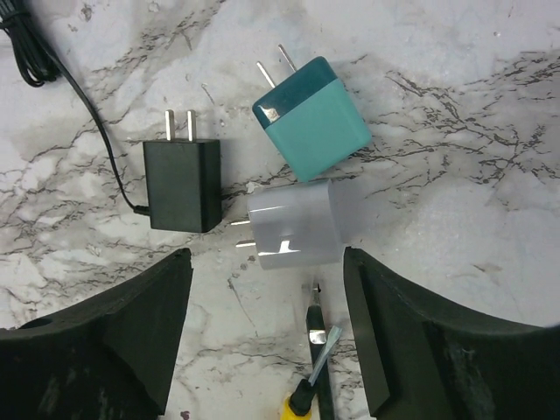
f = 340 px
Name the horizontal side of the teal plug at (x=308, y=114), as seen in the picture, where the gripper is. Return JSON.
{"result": "left"}
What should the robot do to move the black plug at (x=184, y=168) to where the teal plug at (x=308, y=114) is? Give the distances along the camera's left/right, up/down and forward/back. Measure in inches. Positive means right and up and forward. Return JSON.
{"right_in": 2.4, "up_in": 0.9, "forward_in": -0.9}
